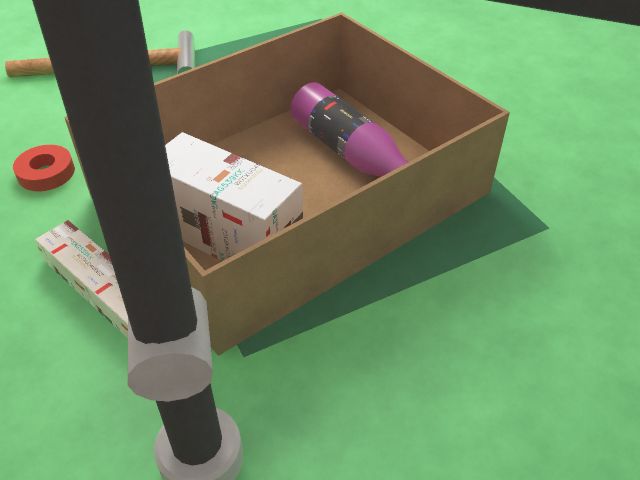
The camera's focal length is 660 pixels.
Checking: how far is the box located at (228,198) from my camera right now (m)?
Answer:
0.672 m.
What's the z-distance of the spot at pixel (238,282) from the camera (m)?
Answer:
About 0.613 m.
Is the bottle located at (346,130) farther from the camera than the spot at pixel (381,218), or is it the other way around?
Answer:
It's the bottle located at (346,130).
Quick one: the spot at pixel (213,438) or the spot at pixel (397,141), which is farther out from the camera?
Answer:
The more distant is the spot at pixel (397,141).
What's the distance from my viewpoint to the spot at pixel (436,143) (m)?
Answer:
0.868 m or so.
